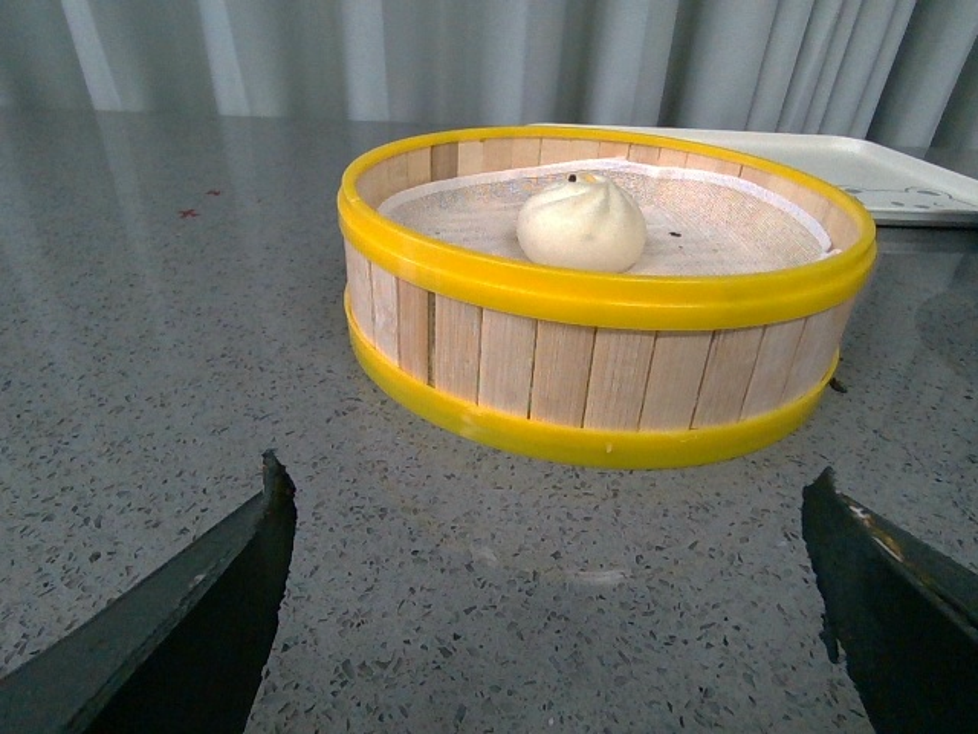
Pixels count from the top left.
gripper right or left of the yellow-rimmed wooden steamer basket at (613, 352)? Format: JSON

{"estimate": "left"}

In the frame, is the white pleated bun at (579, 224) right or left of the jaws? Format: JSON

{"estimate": "right"}

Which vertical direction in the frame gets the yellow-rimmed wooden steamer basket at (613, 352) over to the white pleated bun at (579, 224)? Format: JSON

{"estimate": "up"}

